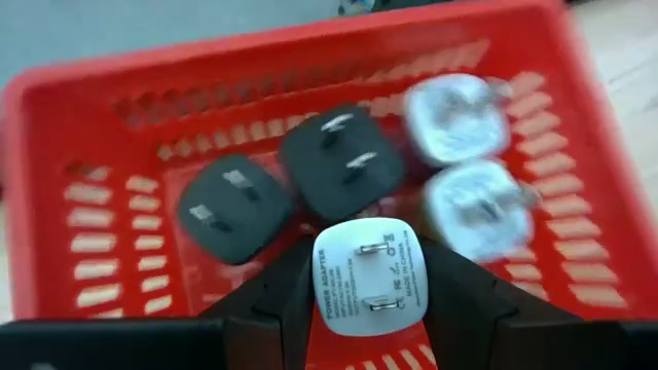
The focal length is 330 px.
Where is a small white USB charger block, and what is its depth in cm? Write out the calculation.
Location: (476, 204)
Endpoints: (441, 172), (517, 248)
Apparent size = √((517 - 441)² + (248 - 172)²) = 107 px
Real size ≈ 3.1 cm
Depth = focal length × real size / apparent size = 330 × 3.1 / 107 = 9.6 cm
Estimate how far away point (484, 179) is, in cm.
10.0
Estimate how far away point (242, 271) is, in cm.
12.6
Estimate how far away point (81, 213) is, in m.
0.094
